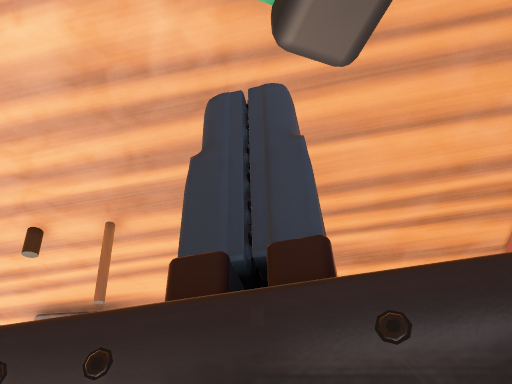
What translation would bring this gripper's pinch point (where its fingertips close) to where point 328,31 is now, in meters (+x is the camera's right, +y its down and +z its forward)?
(0.031, -0.057, 0.071)

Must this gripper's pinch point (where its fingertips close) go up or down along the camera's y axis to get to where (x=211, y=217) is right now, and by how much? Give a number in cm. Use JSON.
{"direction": "down", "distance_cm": 2.0}

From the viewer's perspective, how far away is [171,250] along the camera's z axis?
1.631 feet

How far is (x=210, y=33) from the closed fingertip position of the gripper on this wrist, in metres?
0.194

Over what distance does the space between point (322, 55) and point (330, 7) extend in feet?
0.078

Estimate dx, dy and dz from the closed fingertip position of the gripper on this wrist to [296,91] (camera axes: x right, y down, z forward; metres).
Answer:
(0.029, -0.060, 0.206)

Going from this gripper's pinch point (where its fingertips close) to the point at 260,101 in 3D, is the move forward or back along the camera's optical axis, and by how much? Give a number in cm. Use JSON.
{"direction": "back", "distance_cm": 1.9}

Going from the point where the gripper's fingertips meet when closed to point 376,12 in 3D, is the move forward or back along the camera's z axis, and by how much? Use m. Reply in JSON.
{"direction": "forward", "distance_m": 0.065}

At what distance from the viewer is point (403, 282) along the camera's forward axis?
64 mm

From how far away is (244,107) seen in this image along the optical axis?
0.114 meters

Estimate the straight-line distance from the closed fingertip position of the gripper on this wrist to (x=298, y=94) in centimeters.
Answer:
21.8

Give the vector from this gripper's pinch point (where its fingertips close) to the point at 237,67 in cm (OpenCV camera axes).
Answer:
(-1.5, -7.3, 18.9)

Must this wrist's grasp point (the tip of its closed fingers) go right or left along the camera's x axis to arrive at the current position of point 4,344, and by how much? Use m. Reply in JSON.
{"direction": "left", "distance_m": 0.042}

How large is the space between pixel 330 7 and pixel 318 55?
0.024 m

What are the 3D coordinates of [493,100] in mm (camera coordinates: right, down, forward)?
(182, -70, 347)

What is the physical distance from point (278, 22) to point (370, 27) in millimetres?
41

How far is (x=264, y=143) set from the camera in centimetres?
10.0

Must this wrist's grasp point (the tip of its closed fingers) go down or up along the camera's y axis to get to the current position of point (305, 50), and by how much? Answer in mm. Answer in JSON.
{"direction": "up", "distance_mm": 51}

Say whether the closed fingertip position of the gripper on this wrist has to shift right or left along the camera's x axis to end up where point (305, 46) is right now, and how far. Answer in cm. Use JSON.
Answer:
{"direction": "right", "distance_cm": 2.1}

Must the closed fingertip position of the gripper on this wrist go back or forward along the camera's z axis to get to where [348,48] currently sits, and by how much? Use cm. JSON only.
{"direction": "forward", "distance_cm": 7.8}
